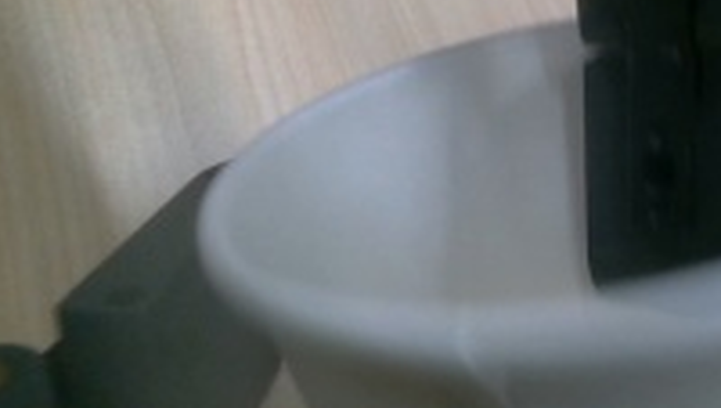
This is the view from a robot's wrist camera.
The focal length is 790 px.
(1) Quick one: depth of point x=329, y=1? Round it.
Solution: 23 cm.
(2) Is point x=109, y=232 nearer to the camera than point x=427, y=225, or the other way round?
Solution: Point x=427, y=225.
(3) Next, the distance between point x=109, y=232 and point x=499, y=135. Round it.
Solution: 10 cm.
